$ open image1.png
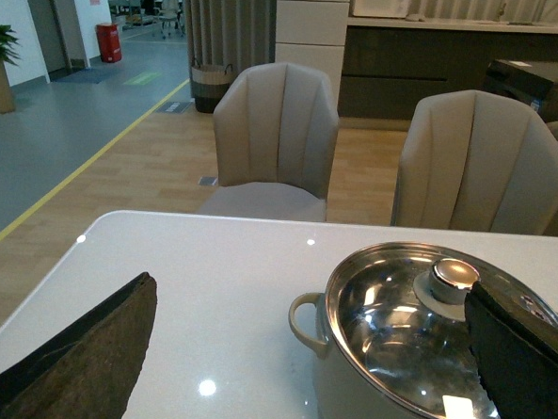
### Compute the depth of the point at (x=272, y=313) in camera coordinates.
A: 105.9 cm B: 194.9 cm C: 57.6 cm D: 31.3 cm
C

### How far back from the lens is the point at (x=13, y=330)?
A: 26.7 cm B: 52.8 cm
B

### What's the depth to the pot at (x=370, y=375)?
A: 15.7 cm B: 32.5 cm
B

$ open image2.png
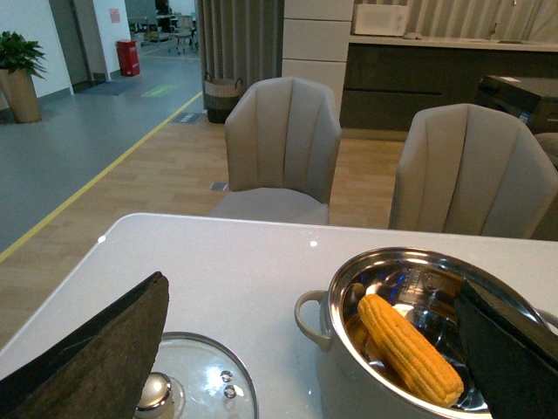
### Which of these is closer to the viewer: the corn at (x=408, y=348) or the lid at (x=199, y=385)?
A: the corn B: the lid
A

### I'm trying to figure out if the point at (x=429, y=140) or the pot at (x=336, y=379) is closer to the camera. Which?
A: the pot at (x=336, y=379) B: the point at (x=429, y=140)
A

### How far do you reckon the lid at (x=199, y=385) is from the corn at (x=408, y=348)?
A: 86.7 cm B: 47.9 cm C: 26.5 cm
C

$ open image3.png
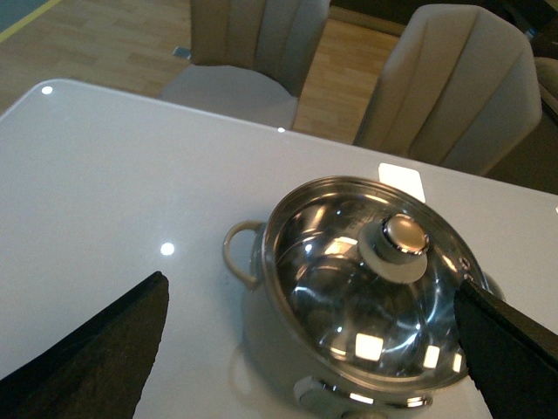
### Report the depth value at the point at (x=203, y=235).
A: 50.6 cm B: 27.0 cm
A

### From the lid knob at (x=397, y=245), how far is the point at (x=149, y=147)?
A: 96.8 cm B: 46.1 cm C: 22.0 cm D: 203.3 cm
B

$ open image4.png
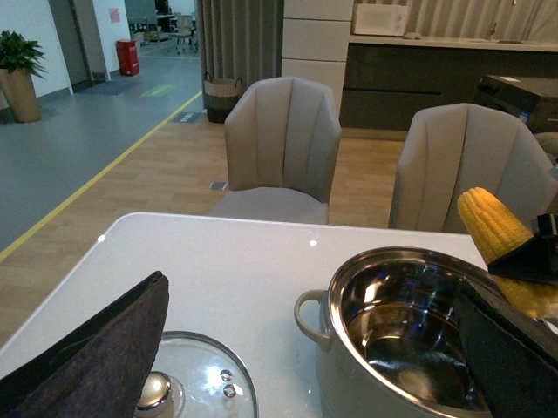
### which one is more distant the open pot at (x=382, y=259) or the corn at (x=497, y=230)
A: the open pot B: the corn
A

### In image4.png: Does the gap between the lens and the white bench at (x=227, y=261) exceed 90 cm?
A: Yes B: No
B

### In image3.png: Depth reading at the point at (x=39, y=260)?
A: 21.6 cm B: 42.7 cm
B

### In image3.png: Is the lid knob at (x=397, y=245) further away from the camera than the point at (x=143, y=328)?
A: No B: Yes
B

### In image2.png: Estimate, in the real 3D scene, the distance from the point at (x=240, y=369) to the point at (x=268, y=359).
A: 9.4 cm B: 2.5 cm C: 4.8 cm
C

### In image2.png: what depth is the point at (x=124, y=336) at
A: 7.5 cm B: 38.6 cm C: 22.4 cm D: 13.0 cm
A

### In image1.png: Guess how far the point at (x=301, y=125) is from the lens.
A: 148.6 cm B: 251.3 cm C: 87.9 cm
A

